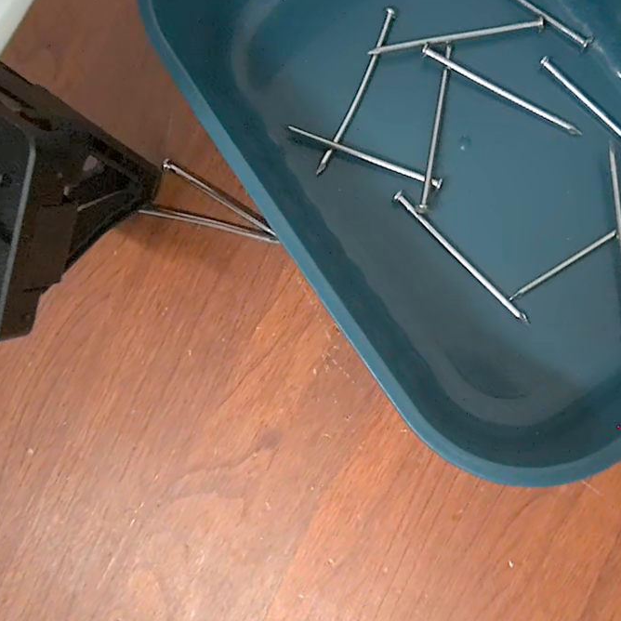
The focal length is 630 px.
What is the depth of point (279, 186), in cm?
26.1
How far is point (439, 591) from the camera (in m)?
0.254
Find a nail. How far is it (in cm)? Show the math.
Position in the image: (428, 53)
Edge pixels: (422, 50), (580, 134)
Apparent size = √((580 − 422)² + (134 − 50)²) = 179 px
Physical size ≈ 7.5 cm
Distance = focal length × physical size / apparent size = 630 × 7.5 / 179 = 26.4 cm
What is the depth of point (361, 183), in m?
0.270
